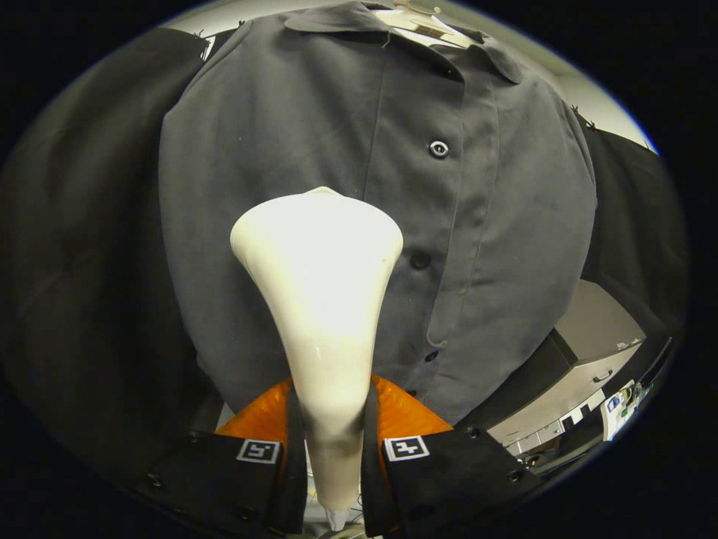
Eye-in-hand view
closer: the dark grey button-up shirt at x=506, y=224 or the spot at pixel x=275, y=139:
spot at pixel x=275, y=139
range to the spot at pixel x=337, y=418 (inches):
3.9
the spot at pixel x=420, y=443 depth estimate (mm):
62
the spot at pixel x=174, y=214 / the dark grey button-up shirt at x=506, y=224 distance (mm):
274
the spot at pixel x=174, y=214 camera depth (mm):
142
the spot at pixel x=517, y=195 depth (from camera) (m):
0.178
